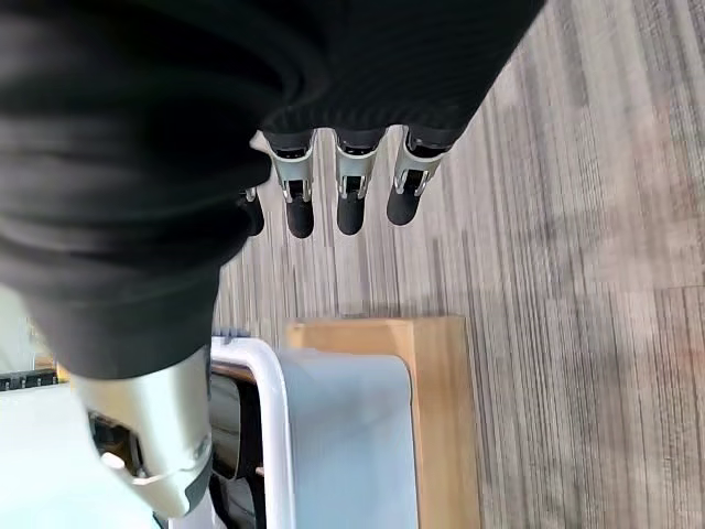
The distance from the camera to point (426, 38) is 6cm.
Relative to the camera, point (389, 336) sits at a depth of 49cm.
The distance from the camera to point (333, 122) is 9cm.
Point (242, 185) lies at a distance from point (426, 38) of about 4cm.
